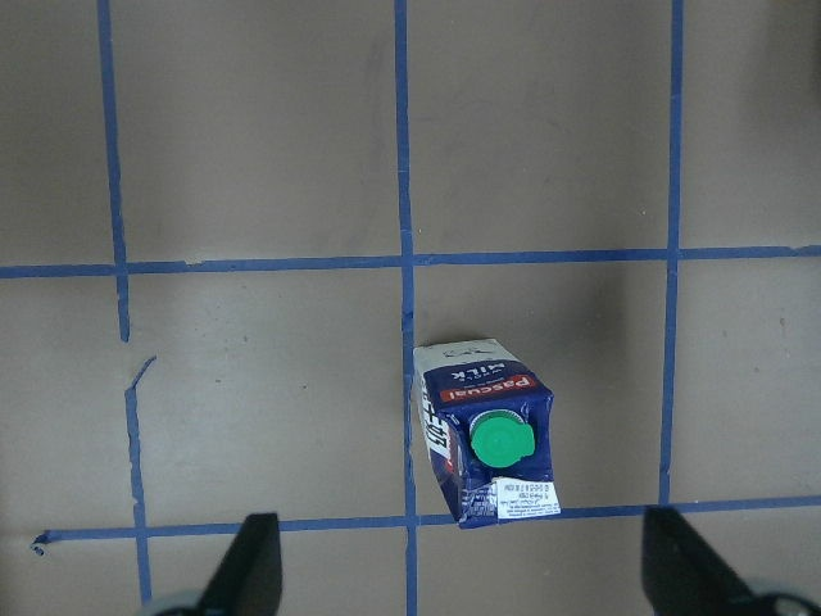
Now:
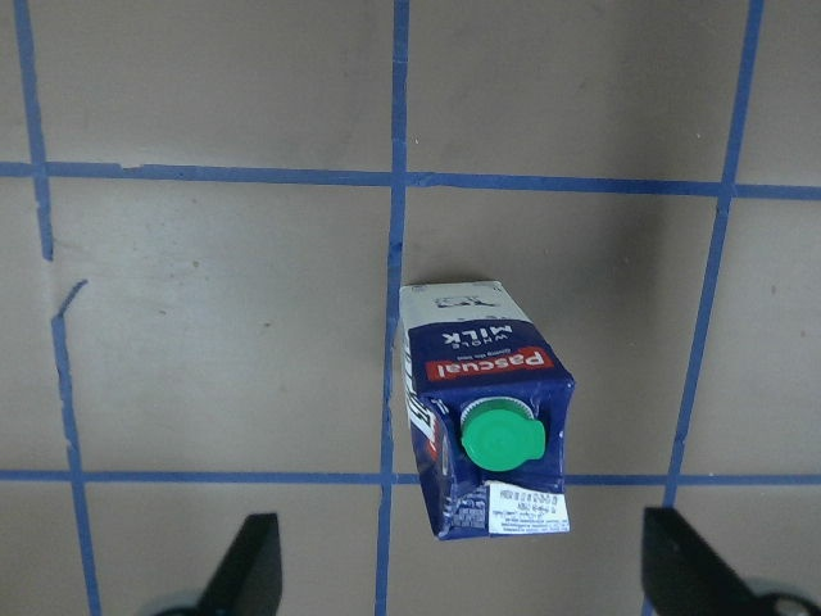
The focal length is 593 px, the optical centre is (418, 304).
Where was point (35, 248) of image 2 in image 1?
[114, 332]
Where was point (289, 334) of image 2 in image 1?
[322, 393]
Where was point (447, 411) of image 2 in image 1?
[458, 423]
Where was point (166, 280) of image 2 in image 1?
[220, 353]
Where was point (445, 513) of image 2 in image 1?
[463, 503]
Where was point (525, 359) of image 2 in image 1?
[515, 383]
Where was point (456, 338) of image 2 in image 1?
[461, 374]
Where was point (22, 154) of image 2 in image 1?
[108, 258]
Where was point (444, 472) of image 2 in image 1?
[460, 474]
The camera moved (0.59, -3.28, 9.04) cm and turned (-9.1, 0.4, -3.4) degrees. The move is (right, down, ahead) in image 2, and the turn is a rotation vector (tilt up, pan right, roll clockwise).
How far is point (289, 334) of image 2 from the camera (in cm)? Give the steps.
In image 1: (322, 393)
Lens distortion: small
Corrected for the turn = (322, 393) rotated by (9.1, -0.4, 3.4) degrees = (316, 292)
Parallax in y = 292 - 334 = -42 px
Pixels from centre = 292 - 304 = -12 px
Depth = (focal length · move down - pixels from centre · move ahead) / parallax = (593 · (-3.28) - (-12) · 9.04) / (-42) = (-1945.04 - (-108.48)) / (-42) = -1836.56 / (-42) = 43.7 cm
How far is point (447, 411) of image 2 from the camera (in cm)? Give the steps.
In image 1: (458, 423)
Lens distortion: small
Corrected for the turn = (458, 423) rotated by (9.1, -0.4, 3.4) degrees = (449, 329)
Parallax in y = 329 - 411 = -82 px
Pixels from centre = 329 - 304 = 25 px
Depth = (focal length · move down - pixels from centre · move ahead) / parallax = (593 · (-3.28) - 25 · 9.04) / (-82) = (-1945.04 - 226) / (-82) = -2171.04 / (-82) = 26.5 cm
